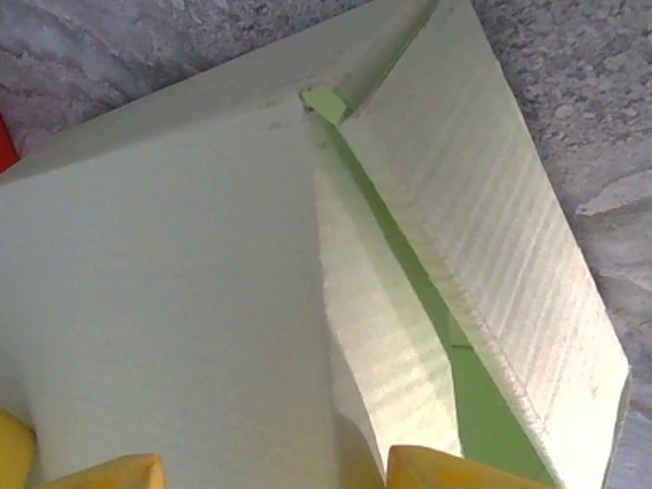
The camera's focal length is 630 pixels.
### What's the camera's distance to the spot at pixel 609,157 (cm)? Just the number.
12.0

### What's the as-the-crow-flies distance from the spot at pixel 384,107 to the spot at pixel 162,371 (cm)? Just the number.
6.4

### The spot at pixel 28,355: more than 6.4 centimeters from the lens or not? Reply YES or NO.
YES

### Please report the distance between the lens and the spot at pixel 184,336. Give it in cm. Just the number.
11.0

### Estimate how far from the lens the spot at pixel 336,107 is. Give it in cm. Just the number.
8.7

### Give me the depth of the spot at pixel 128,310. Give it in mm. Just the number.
122

